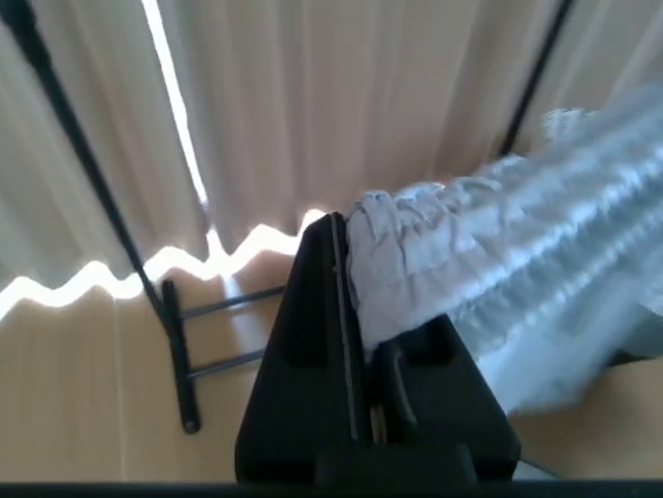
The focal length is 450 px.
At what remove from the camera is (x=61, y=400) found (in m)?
0.958

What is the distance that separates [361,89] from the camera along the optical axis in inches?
36.44

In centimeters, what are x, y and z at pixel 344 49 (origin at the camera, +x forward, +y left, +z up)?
(85.6, -2.4, 38.2)

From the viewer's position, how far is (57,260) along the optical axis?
3.439 ft

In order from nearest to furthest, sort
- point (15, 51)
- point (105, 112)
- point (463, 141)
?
1. point (15, 51)
2. point (105, 112)
3. point (463, 141)

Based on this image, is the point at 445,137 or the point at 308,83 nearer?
the point at 308,83

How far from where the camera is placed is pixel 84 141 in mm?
564

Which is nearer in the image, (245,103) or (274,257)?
(245,103)

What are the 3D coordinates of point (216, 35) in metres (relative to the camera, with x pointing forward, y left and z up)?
(0.768, 0.200, 0.371)

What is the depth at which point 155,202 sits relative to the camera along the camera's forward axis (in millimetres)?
1022

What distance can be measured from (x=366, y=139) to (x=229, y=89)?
1.111 feet

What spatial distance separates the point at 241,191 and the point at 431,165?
0.501 m

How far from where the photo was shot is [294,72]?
0.862 m

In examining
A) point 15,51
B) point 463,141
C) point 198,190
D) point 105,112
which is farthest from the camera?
point 463,141

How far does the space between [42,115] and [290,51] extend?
448 mm

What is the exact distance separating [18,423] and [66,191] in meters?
0.506

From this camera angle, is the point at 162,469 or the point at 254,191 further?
the point at 254,191

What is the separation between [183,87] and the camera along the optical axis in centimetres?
79.9

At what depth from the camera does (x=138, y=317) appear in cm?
108.4

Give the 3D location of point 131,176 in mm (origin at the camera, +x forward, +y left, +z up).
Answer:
(958, 433, 158)

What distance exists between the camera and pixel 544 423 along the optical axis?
3.239 ft

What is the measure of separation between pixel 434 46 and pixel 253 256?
0.670 metres

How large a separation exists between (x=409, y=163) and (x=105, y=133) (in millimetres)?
708
